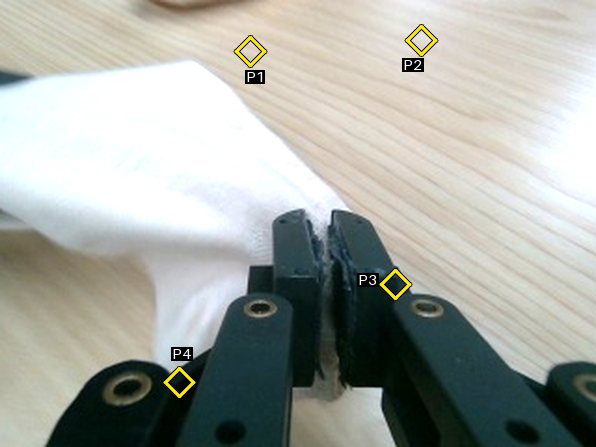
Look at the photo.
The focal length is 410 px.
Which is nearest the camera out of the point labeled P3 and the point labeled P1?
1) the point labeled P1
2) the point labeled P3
2
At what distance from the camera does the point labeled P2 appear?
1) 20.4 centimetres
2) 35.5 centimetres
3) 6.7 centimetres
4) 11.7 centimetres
1
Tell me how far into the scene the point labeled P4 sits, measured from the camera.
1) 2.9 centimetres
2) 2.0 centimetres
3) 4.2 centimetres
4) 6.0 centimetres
4
